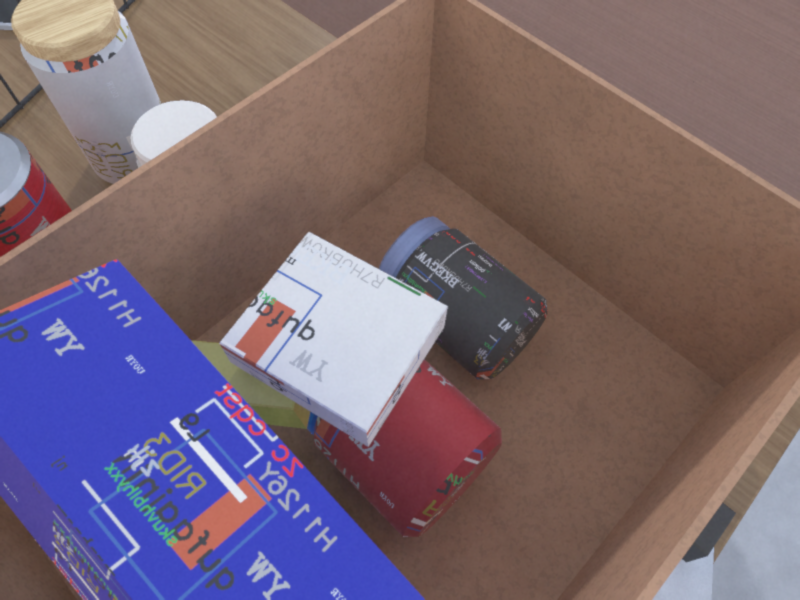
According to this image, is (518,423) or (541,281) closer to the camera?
(518,423)

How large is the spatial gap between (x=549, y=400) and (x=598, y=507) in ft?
0.248

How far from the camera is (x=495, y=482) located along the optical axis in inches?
16.46

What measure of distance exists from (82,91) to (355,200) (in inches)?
8.06

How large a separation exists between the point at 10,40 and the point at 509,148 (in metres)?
0.503

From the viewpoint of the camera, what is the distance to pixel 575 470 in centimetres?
42.2

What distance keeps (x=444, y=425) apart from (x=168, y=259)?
19.0 cm

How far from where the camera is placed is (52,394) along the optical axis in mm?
215

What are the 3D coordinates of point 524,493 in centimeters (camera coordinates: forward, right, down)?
(41.5, 8.1, 12.5)

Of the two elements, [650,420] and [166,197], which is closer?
[166,197]

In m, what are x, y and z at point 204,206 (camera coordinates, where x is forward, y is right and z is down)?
(0.377, -0.115, -0.055)

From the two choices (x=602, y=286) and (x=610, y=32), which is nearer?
(x=602, y=286)

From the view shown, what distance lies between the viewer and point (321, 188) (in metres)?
0.457

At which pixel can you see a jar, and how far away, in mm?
[415,452], 343 mm

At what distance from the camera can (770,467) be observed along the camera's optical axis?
0.430 m

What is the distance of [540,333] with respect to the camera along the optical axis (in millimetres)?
470

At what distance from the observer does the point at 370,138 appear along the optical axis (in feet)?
1.518

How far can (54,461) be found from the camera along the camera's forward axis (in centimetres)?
20.3
